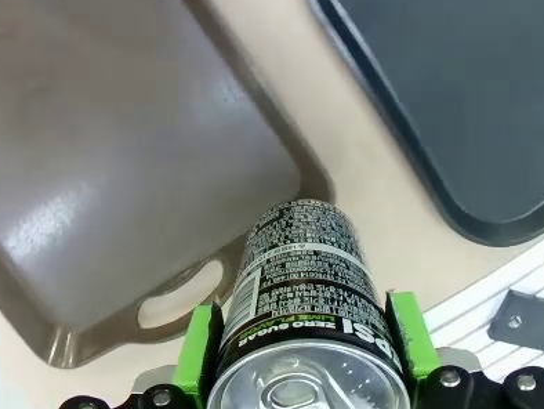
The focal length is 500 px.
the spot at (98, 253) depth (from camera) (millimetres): 368
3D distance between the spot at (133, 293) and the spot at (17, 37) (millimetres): 213
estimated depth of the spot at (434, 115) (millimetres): 313
